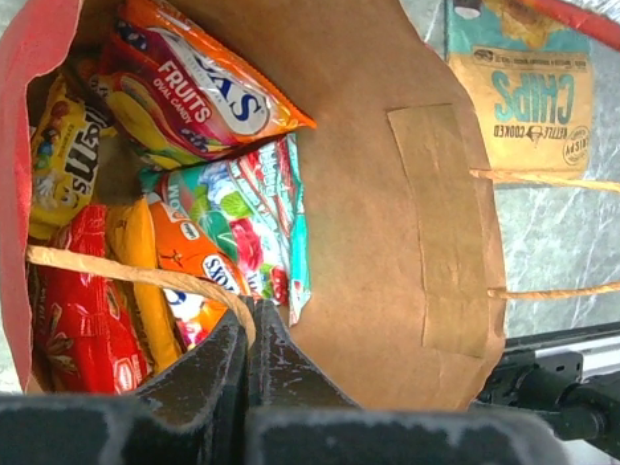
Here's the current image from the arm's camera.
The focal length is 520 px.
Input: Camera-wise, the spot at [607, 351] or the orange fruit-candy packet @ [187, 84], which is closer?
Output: orange fruit-candy packet @ [187, 84]
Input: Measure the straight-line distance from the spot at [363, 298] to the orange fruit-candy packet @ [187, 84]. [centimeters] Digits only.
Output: 18.7
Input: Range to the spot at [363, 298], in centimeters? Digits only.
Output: 36.4
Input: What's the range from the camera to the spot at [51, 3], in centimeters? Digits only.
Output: 15.8
